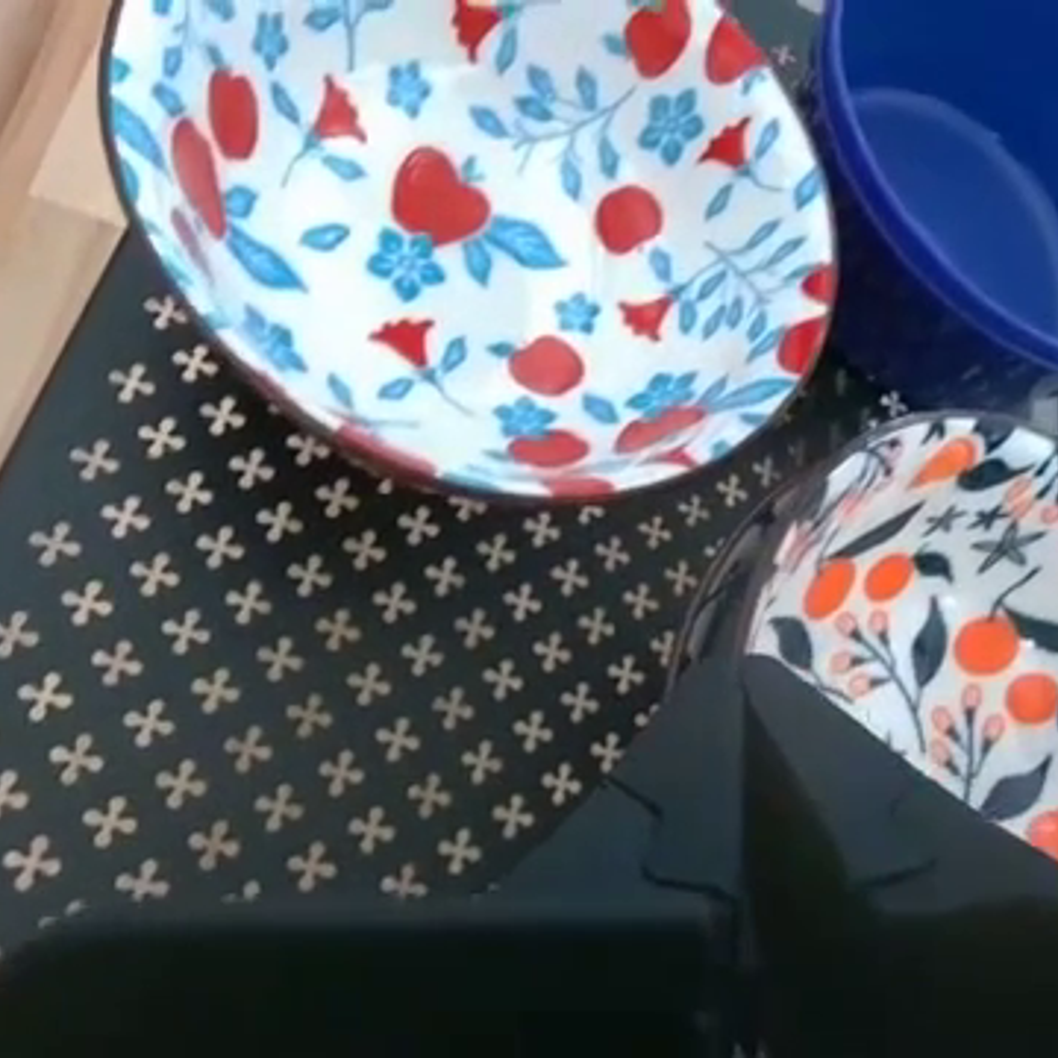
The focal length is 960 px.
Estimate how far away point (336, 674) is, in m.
0.17
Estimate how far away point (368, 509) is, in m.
0.18
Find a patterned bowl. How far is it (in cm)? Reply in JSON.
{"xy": [474, 201], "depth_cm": 19.8}
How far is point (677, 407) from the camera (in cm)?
17.7
